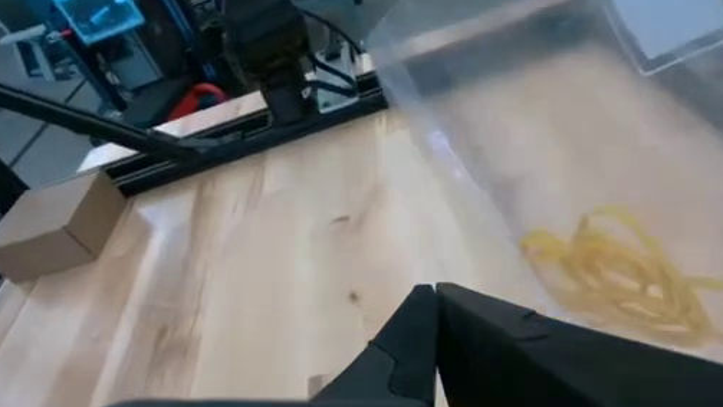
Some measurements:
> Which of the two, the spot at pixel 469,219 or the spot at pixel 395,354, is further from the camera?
Between the spot at pixel 469,219 and the spot at pixel 395,354, the greater distance from the camera belongs to the spot at pixel 469,219.
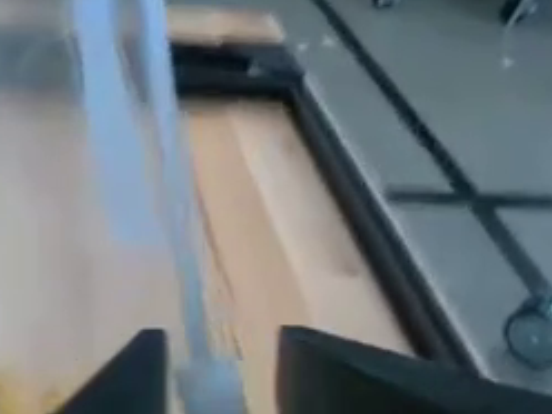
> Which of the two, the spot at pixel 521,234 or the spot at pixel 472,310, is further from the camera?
Between the spot at pixel 521,234 and the spot at pixel 472,310, the greater distance from the camera belongs to the spot at pixel 521,234.
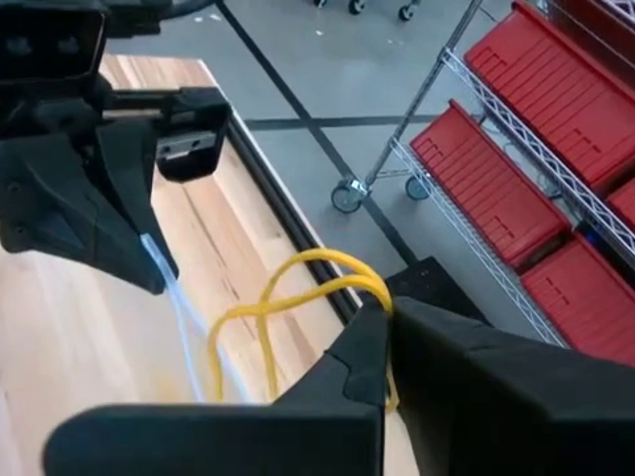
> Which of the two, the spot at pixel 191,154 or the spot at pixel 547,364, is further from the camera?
Between the spot at pixel 191,154 and the spot at pixel 547,364, the greater distance from the camera belongs to the spot at pixel 191,154.
